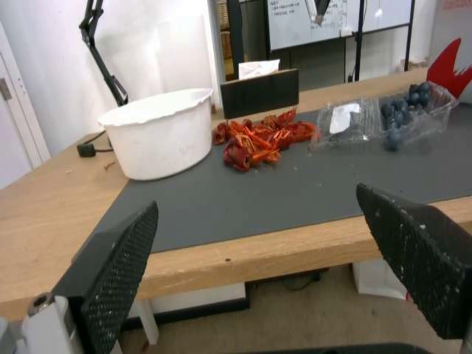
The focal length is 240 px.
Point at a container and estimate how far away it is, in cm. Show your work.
Position in the image: (160, 134)
Endpoints: (113, 149), (210, 122)
Size in the image = √((210 - 113)² + (149 - 122)²) = 101 px
Real size ≈ 17.8 cm
Distance from the camera = focal length · real size / size in the image = 240 · 17.8 / 101 = 42.3 cm
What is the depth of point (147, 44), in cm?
80.5
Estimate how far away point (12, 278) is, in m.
0.28
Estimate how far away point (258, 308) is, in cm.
120.0
